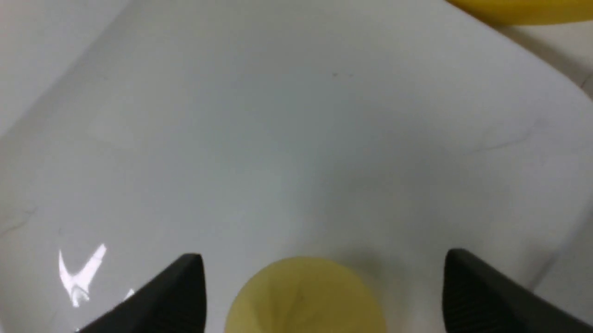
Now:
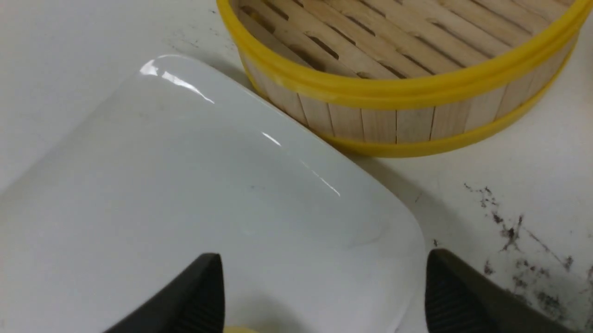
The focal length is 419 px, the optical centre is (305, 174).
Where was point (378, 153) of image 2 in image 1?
[522, 18]
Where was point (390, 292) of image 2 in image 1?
[543, 213]
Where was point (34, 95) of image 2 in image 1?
out of view
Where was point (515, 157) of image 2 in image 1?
out of view
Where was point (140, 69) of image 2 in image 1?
out of view
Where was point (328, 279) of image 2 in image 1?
[443, 194]
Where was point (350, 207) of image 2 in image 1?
[479, 95]
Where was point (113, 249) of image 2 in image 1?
[176, 154]
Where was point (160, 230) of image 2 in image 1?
[227, 131]
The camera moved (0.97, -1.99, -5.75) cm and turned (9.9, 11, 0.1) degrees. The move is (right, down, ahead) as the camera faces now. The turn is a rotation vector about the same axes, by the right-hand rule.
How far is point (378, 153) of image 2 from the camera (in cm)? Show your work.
Same point in image 1: (522, 18)
Lens distortion: small
Without the rotation = (522, 18) rotated by (-9.9, -11, -0.1) degrees = (421, 104)
Disparity in y = 104 - 153 = -49 px
Pixels from centre = 104 - 174 = -70 px
Depth = (focal length * move down - pixels from centre * move ahead) / disparity = (419 * (-1.99) - (-70) * (-5.75)) / (-49) = (-833.81 - 402.5) / (-49) = -1236.31 / (-49) = 25.2 cm
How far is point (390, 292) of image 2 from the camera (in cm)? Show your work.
Same point in image 1: (543, 213)
Lens distortion: small
Without the rotation = (543, 213) rotated by (-9.9, -11, -0.1) degrees = (451, 281)
Disparity in x = 451 - 390 = 61 px
Pixels from centre = 451 - 305 = 146 px
Depth = (focal length * move right - pixels from centre * move ahead) / disparity = (419 * 0.97 - 146 * (-5.75)) / 61 = (406.43 - (-839.5)) / 61 = 1245.93 / 61 = 20.4 cm
